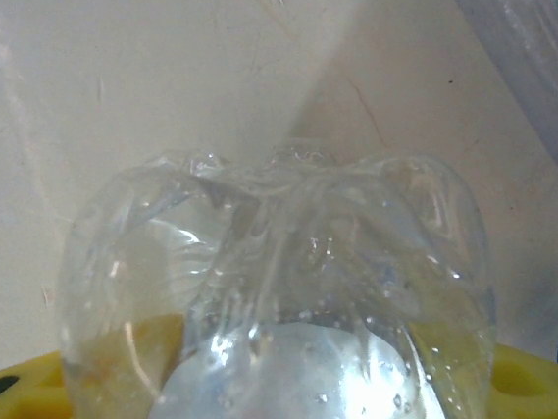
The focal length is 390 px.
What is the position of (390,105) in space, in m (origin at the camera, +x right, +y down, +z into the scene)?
(0.026, -0.025, 0.090)

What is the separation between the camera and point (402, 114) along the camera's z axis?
0.090 metres

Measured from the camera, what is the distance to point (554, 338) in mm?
107

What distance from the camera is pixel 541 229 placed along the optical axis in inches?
3.93

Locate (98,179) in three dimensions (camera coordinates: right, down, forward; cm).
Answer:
(-4.0, -0.7, 8.7)

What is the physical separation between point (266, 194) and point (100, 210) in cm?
3.8

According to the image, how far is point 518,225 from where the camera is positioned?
0.325 feet

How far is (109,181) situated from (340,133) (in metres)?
0.054

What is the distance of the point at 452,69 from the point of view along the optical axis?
3.51 inches

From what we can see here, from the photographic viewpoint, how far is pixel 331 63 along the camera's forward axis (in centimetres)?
8.7

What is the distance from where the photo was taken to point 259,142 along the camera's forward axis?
0.089 m

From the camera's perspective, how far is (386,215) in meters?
0.091

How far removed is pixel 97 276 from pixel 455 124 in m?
0.091

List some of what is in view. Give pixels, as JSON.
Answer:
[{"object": "clear bottle", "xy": [273, 288]}]
